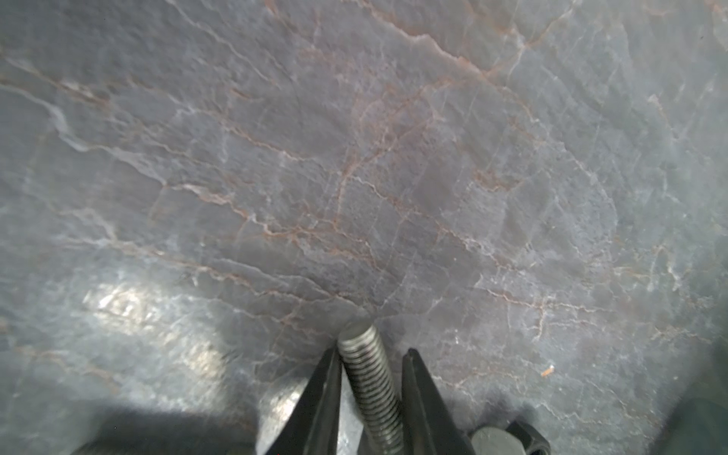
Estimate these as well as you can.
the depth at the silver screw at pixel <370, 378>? Looks like 8.9 cm.
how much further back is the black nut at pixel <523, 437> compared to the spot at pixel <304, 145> 3.6 cm farther.
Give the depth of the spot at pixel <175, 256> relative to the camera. It's about 7.9 cm away.
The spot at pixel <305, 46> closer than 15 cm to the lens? yes
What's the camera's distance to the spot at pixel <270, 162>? Close to 8.4 cm.
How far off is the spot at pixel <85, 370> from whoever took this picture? It's about 7.5 cm away.
